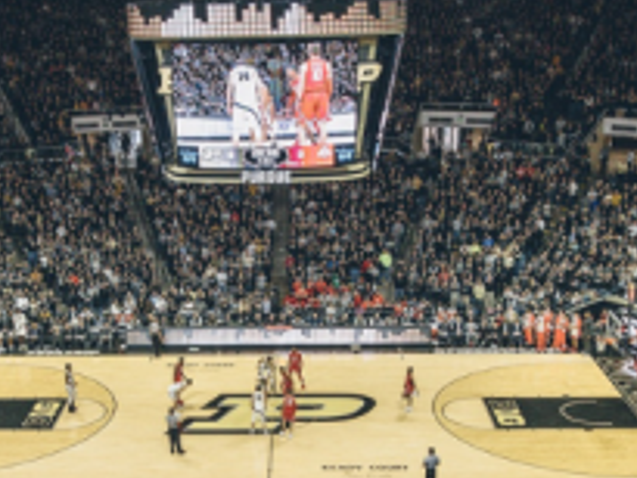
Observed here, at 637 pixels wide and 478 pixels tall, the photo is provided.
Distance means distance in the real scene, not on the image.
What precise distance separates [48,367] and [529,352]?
591 inches

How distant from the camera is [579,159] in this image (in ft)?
149

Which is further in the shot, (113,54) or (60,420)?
(113,54)

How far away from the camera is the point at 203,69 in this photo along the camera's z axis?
4032 centimetres

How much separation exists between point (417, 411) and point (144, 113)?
22270mm

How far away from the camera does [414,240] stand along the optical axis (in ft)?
142

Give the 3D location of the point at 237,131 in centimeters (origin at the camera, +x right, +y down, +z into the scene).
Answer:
(-280, -367, 4081)

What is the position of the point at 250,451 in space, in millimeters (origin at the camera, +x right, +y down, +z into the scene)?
(-1708, 5283, 29111)

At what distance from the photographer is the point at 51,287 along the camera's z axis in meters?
39.7

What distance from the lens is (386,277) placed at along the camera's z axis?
4117 cm

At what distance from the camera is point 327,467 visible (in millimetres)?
28133

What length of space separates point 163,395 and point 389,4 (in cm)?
1403

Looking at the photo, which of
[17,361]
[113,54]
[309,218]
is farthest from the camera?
[113,54]

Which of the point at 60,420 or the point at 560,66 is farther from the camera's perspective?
the point at 560,66

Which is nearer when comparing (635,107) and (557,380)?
(557,380)

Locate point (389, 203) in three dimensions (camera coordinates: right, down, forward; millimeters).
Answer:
(2606, -1299, 43931)

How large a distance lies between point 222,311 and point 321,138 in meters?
7.06

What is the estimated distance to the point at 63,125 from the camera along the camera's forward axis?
48357 millimetres

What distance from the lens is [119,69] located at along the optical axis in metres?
50.1

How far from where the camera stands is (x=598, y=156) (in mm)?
47684

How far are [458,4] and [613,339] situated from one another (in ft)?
67.2

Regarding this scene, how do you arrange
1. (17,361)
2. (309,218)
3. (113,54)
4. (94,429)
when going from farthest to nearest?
1. (113,54)
2. (309,218)
3. (17,361)
4. (94,429)

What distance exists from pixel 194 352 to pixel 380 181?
11.5m
